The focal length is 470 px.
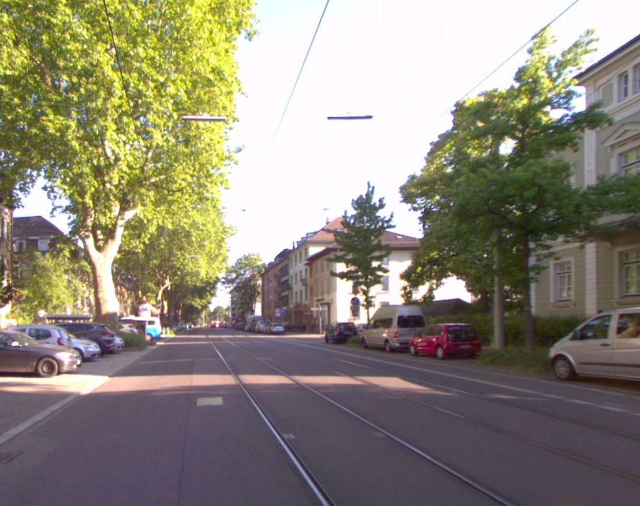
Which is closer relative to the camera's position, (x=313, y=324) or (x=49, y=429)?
(x=49, y=429)

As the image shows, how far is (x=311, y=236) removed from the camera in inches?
3025

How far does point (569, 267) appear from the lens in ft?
80.6

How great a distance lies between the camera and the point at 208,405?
8.83m

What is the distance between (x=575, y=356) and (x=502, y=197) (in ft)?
15.3

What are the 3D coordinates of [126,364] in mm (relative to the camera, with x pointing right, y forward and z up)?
(-7931, 17507, -4462)

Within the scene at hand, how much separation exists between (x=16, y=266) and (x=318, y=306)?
3736 centimetres

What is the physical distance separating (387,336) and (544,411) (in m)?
15.8

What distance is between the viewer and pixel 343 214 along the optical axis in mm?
30996

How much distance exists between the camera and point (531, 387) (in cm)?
1301

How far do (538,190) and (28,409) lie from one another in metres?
14.6

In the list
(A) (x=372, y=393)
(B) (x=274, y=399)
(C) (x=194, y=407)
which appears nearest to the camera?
(C) (x=194, y=407)

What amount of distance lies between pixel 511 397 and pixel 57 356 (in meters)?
11.8

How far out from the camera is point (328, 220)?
264ft

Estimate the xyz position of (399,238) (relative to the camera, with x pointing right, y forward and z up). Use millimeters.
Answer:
(8486, 59224, 1329)

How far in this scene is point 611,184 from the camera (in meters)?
18.1

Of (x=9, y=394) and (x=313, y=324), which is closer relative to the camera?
(x=9, y=394)

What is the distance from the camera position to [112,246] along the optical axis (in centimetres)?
2561

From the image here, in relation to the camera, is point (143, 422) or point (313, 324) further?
point (313, 324)

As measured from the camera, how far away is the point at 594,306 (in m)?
22.3

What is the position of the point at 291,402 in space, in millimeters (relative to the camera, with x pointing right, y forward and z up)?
(-602, 9276, -3029)

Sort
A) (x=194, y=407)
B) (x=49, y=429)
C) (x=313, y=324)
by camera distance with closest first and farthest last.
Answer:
1. (x=49, y=429)
2. (x=194, y=407)
3. (x=313, y=324)

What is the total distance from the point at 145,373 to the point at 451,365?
38.4ft
